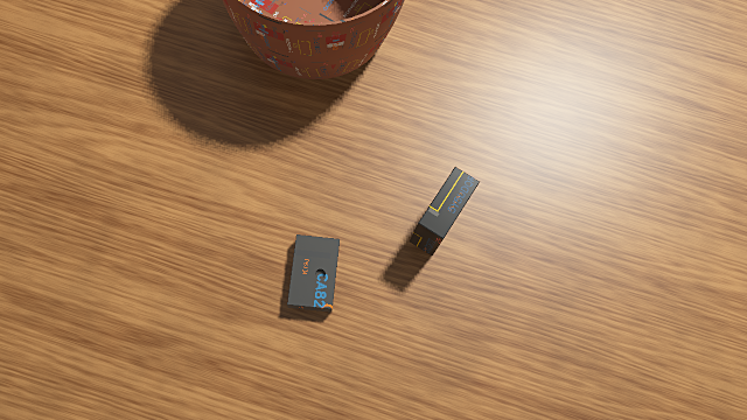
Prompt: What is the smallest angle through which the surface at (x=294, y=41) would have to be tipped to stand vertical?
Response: 4°.

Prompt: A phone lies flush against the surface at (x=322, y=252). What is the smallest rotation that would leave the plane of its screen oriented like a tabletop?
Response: 0°.

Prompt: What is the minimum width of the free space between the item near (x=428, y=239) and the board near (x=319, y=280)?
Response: 2.5 inches.

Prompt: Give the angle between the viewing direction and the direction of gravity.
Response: 18°.

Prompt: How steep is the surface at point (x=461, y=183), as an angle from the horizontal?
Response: 0°.

